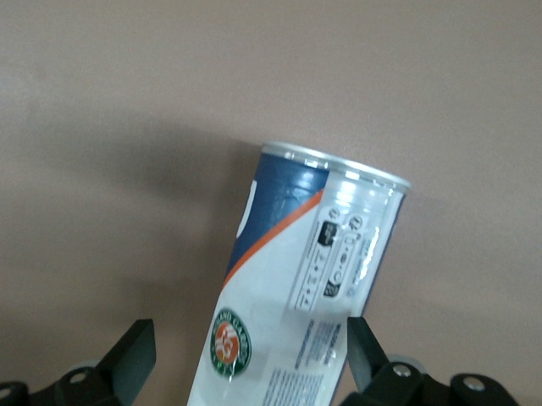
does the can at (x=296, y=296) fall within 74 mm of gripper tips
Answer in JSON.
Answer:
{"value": true}
